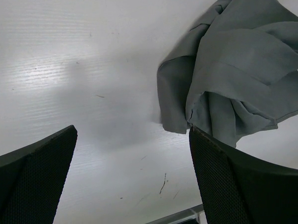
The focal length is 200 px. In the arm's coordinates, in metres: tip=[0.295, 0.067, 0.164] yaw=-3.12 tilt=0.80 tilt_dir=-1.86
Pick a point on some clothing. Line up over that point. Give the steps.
Clothing: at (238, 70)
Where the gripper would land: (105, 104)
Error right in the image ≈ 0.177 m
Error up in the image ≈ 0.052 m
Image right, in the arm's axes = (cos(yaw), sin(yaw)) = (cos(-3.12), sin(-3.12)) = (-1.000, -0.022)
Image up, in the arm's axes = (-sin(yaw), cos(yaw)) = (0.022, -1.000)
Move = error right × image right + error up × image up = 0.177 × (-1.000, -0.022) + 0.052 × (0.022, -1.000) = (-0.176, -0.056) m
Goal = tip + move = (0.295, 0.067) + (-0.176, -0.056) = (0.119, 0.011) m
Distance to move = √((-0.176)² + (-0.056)²) = 0.185 m
Already lined up (within 0.02 m)? 0.185 ≥ 0.02, so no
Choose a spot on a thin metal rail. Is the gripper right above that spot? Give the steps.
Thin metal rail: at (183, 215)
Where the gripper would land: (105, 104)
Error right in the image ≈ 0.147 m
Error up in the image ≈ -0.222 m
Image right, in the arm's axes = (cos(yaw), sin(yaw)) = (cos(-3.12), sin(-3.12)) = (-1.000, -0.022)
Image up, in the arm's axes = (-sin(yaw), cos(yaw)) = (0.022, -1.000)
Move = error right × image right + error up × image up = 0.147 × (-1.000, -0.022) + (-0.222) × (0.022, -1.000) = (-0.152, 0.219) m
Goal = tip + move = (0.295, 0.067) + (-0.152, 0.219) = (0.143, 0.286) m
Distance to move = √((-0.152)² + 0.219²) = 0.267 m
Lined up (within 0.02 m)? 0.267 ≥ 0.02, so no
